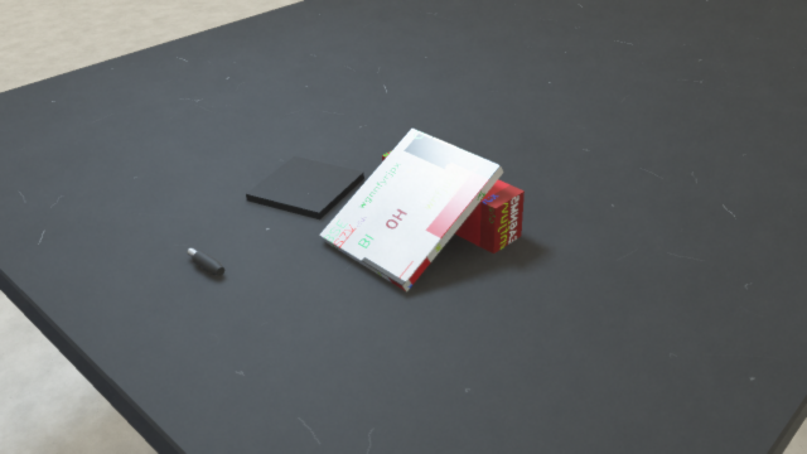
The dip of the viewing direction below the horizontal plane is 33°.
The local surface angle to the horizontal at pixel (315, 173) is 0°.
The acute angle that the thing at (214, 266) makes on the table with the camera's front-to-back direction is 46°.
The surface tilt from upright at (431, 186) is 62°.
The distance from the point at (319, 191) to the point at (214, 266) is 11.9 cm.
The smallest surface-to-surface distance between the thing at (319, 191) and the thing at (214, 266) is 7.7 cm.
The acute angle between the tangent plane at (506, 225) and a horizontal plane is 90°.
